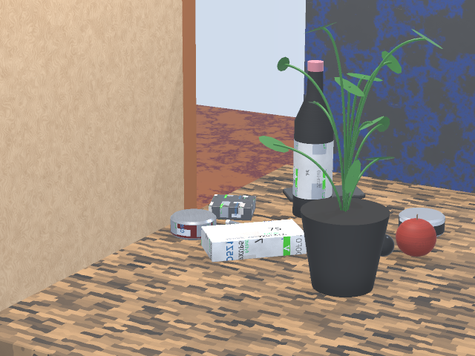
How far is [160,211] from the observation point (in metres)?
2.489

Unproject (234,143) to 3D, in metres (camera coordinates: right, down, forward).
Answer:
(-0.020, -0.209, 6.344)

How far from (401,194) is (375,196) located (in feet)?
0.192

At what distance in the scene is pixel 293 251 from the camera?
1829 millimetres

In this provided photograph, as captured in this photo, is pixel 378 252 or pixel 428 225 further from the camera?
pixel 428 225

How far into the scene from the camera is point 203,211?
194.9 centimetres

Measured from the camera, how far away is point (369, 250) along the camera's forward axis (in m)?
1.625

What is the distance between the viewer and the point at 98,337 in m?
1.506

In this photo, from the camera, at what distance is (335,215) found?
163.9 cm

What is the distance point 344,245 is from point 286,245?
0.744ft

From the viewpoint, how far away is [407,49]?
90.46 inches

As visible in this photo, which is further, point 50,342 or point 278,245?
point 278,245

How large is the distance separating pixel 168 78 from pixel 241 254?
745 millimetres

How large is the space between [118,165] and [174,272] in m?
0.610

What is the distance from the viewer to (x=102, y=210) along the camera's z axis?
227.8cm

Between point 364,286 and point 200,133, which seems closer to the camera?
point 364,286

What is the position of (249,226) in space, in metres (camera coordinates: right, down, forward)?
(0.021, 0.087, 1.864)
